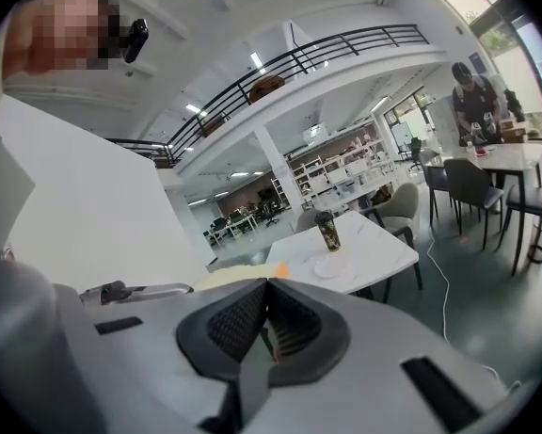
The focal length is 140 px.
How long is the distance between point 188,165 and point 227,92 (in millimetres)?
1933

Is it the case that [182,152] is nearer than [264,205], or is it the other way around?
[182,152]

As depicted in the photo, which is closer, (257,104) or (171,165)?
(257,104)

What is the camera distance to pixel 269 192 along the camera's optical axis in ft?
19.59

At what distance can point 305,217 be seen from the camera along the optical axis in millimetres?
1375

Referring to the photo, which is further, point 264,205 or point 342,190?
point 264,205

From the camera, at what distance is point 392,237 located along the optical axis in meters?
0.51

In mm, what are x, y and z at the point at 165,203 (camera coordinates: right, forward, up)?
(-1057, 1205, 126)

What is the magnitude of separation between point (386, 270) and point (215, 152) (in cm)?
323.4

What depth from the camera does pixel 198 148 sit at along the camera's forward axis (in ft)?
8.94

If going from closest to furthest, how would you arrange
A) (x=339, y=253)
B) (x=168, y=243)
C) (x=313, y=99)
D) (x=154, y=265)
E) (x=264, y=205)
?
(x=339, y=253)
(x=154, y=265)
(x=168, y=243)
(x=313, y=99)
(x=264, y=205)

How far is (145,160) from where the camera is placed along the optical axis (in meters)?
1.10

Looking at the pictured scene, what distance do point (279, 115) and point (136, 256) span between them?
2.88m

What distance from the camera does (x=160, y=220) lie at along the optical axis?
3.574 ft

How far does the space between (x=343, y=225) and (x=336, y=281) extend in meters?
0.49

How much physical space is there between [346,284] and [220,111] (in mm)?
3741

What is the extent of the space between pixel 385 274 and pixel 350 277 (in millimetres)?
121

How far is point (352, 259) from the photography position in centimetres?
54.3

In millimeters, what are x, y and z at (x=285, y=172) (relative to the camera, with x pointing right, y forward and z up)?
(277, 2571, 826)

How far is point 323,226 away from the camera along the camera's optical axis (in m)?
0.64

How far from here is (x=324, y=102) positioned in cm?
235.0

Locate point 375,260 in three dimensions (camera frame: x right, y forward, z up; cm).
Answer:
(39.8, 46.3, -16.6)

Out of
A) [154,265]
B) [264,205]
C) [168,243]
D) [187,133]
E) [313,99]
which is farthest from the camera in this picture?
[264,205]
